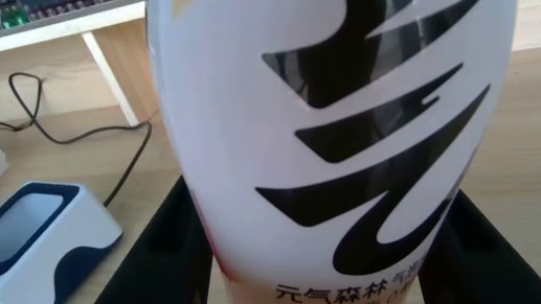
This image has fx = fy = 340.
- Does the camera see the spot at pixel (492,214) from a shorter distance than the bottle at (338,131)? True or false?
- false
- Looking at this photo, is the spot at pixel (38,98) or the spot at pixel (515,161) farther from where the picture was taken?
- the spot at pixel (38,98)
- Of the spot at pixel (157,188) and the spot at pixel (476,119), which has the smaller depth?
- the spot at pixel (476,119)
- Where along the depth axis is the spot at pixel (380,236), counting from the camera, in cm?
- approx. 6.8 cm
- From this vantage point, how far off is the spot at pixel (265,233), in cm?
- approx. 6.9 cm
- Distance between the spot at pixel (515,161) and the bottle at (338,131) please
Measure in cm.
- approx. 30.8 cm
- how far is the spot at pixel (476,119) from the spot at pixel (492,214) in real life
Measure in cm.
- approx. 22.7 cm
